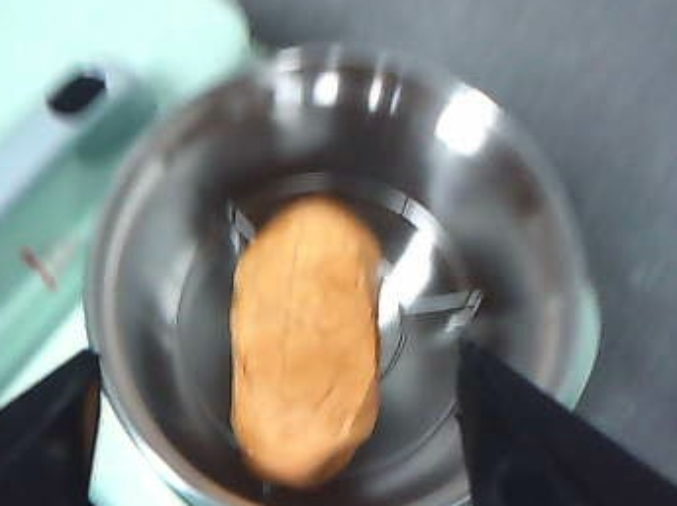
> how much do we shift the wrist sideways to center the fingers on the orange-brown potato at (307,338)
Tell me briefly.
0.9 centimetres right, more or less.
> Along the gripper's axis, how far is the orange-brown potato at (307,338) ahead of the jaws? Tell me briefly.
Approximately 13.0 centimetres.
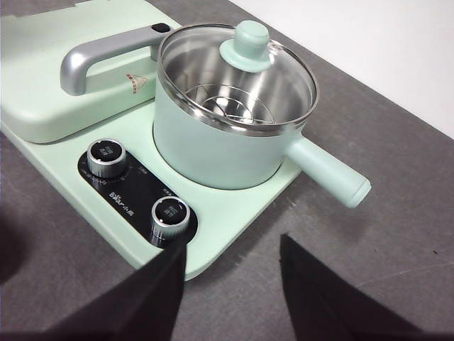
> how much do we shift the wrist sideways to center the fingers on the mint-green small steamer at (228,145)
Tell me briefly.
0.5 centimetres left, more or less.
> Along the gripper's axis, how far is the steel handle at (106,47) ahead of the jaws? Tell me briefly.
Approximately 22.4 centimetres.
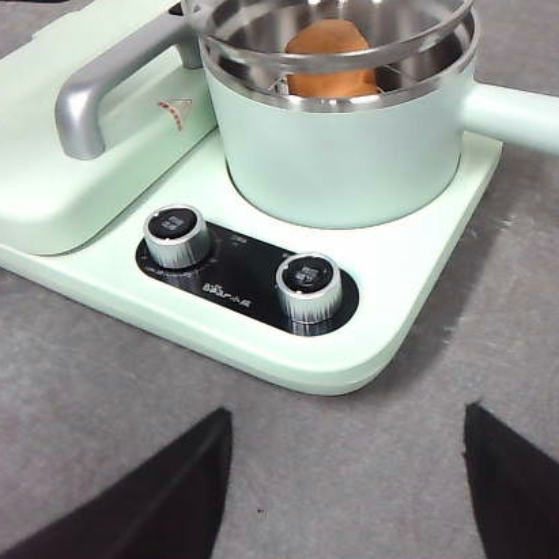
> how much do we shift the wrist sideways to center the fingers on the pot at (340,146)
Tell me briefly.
0.2 centimetres left, more or less.
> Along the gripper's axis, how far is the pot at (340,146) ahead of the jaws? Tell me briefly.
Approximately 21.4 centimetres.
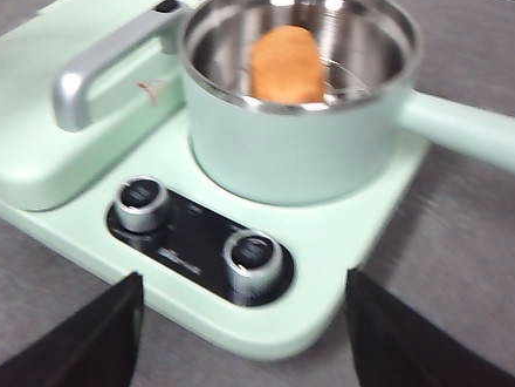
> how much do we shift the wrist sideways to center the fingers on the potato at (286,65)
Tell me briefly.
2.7 centimetres right, more or less.
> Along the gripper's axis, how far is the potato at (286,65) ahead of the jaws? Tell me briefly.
Approximately 22.4 centimetres.
